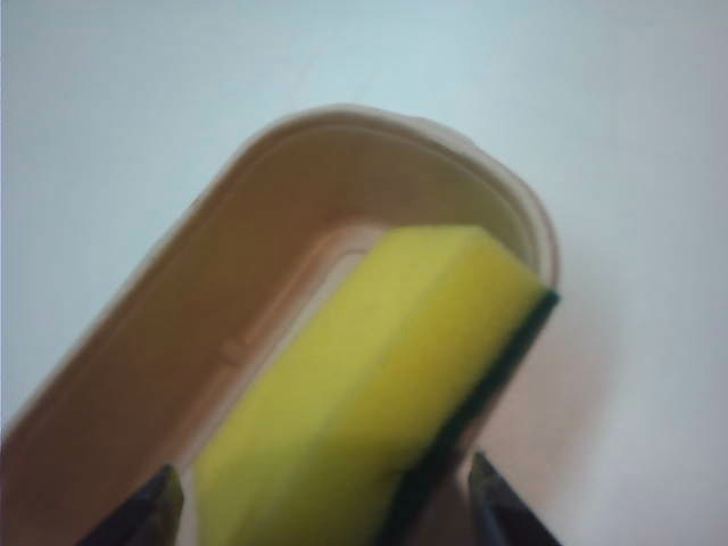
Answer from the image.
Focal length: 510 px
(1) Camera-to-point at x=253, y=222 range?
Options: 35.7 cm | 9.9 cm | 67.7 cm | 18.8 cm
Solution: 18.8 cm
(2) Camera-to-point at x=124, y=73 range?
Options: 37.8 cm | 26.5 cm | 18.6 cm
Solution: 26.5 cm
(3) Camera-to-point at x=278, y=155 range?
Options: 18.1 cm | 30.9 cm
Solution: 18.1 cm
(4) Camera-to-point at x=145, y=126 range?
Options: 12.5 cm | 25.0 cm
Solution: 25.0 cm
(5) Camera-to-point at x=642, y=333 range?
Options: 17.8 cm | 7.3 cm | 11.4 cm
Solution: 17.8 cm
